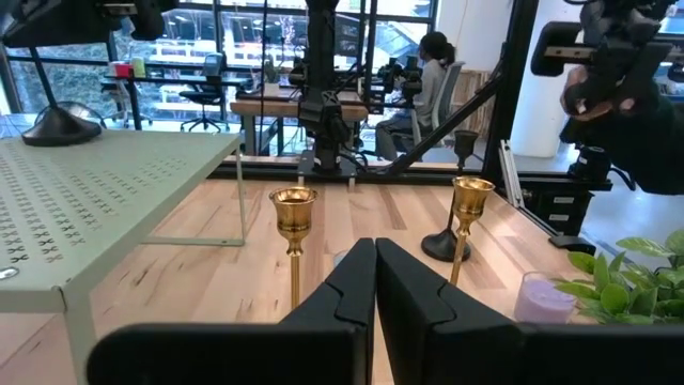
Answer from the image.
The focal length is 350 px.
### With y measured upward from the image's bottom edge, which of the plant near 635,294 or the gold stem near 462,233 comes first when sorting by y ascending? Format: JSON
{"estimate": "the plant"}

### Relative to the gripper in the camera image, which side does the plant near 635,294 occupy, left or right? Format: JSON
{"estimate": "right"}

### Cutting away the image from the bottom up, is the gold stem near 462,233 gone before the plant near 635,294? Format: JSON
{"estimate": "no"}

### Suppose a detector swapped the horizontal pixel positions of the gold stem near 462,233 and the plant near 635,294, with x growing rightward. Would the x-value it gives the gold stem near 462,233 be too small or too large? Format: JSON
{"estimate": "too large"}

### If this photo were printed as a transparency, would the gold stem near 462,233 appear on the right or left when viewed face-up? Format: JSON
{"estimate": "right"}

